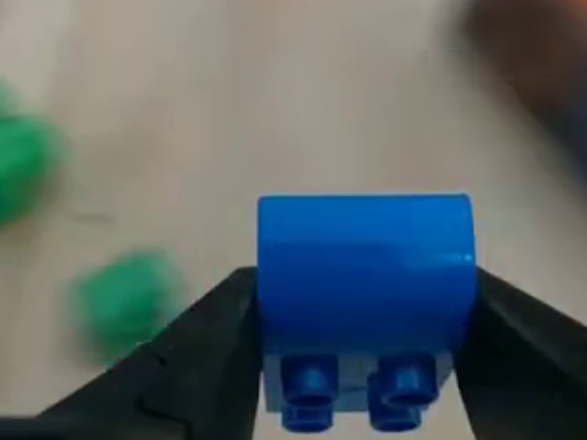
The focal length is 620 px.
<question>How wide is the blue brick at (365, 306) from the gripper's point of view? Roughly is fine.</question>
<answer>3 cm or so.</answer>
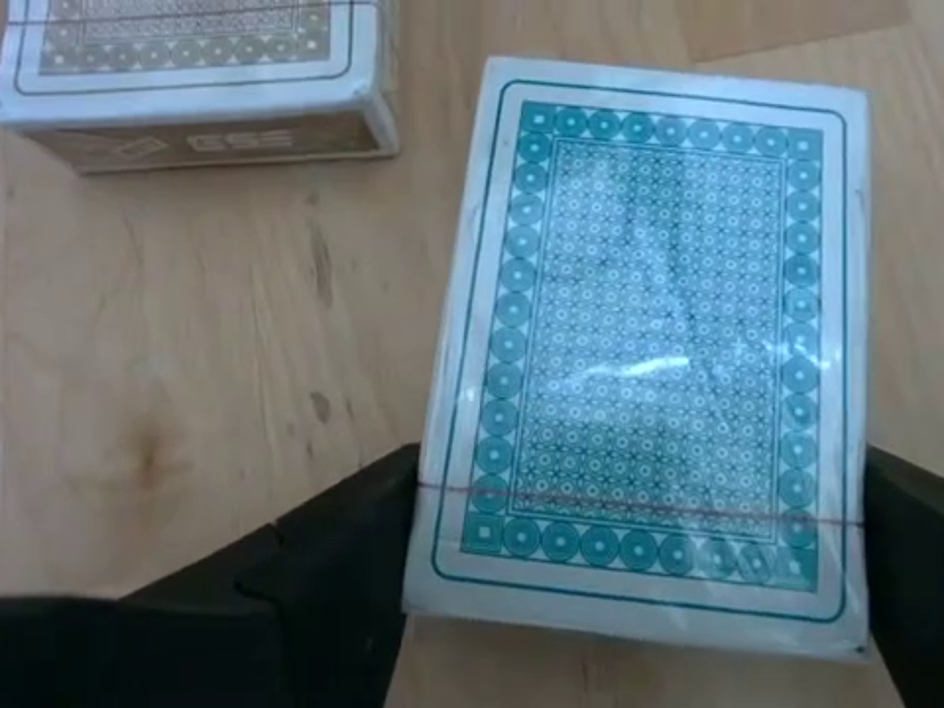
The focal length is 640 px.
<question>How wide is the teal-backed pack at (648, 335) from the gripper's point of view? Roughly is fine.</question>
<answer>6 cm or so.</answer>
